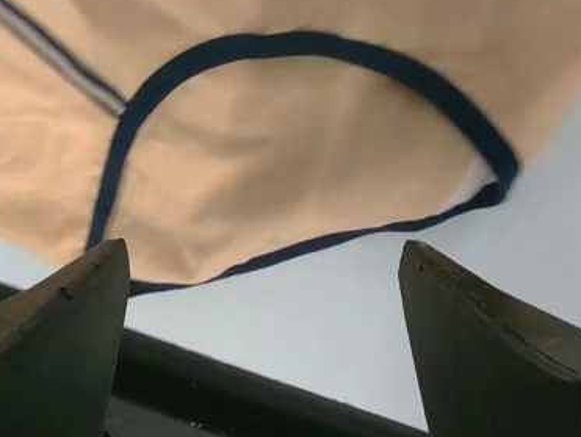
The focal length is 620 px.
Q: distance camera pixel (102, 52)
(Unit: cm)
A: 20.3 centimetres
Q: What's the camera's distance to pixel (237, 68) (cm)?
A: 19.3 centimetres
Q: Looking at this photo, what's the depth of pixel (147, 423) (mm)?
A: 284 millimetres
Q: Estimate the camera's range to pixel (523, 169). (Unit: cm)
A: 18.5 centimetres
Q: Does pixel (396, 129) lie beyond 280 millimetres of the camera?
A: No
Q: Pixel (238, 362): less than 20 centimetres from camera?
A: No
